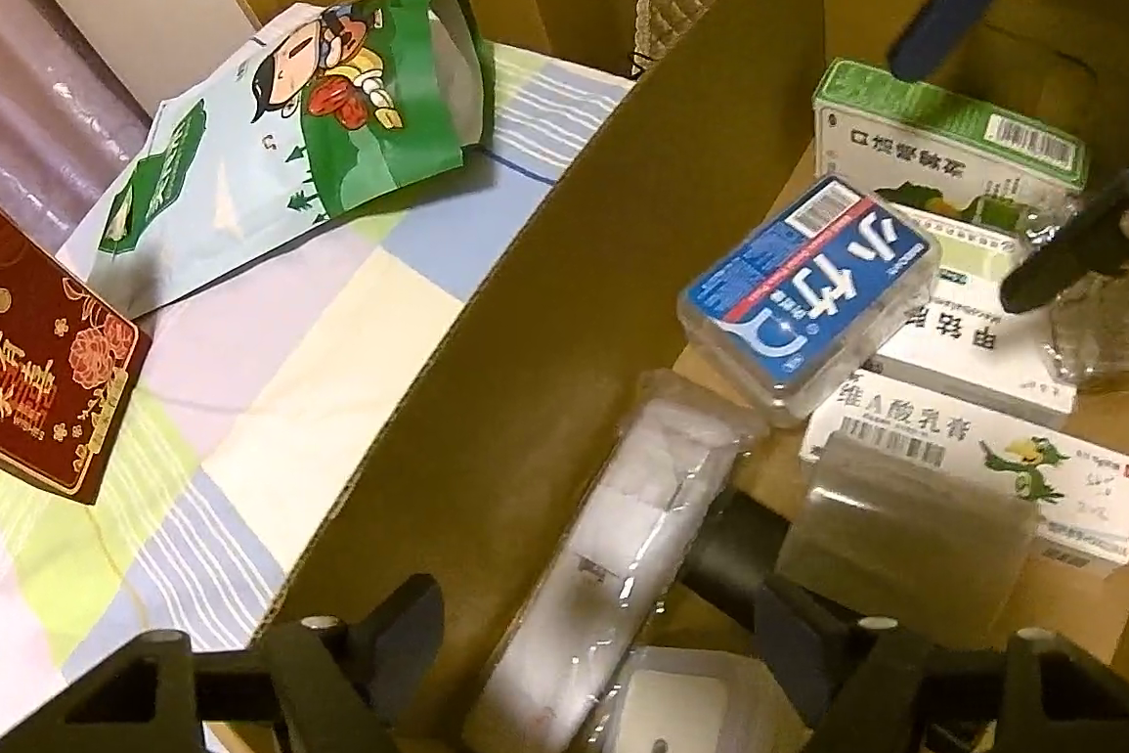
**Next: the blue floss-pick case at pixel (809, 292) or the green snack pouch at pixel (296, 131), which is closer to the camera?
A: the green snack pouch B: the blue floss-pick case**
B

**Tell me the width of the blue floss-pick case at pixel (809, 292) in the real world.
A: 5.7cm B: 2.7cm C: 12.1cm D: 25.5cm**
A

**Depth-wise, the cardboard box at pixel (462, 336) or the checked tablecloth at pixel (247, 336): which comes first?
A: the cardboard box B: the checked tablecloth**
A

